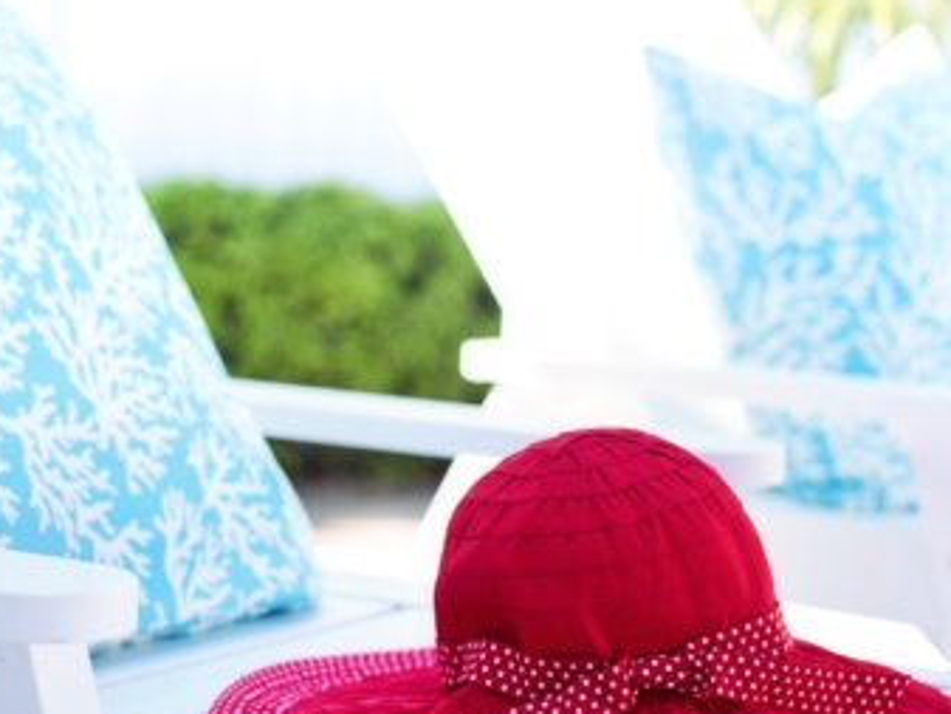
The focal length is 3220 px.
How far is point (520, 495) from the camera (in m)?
1.718
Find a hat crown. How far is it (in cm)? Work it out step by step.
Pixel: (599, 551)
Edges: (441, 563), (760, 543)
Span in the image = √((760 − 441)² + (563 − 543)²) = 320 px
True span ≈ 16.9 cm
Depth = focal length × true span ÷ span in the image = 3220 × 16.9 ÷ 320 = 170.1 cm
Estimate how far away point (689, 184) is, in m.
2.599
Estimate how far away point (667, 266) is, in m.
2.624
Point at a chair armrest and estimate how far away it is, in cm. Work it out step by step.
Pixel: (455, 430)
Edges: (235, 390), (783, 464)
Span in the image = √((783 − 235)² + (464 − 390)²) = 553 px
True span ≈ 38.6 cm
Depth = focal length × true span ÷ span in the image = 3220 × 38.6 ÷ 553 = 224.8 cm
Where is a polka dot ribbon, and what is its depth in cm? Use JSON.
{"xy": [625, 684], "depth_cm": 168.7}
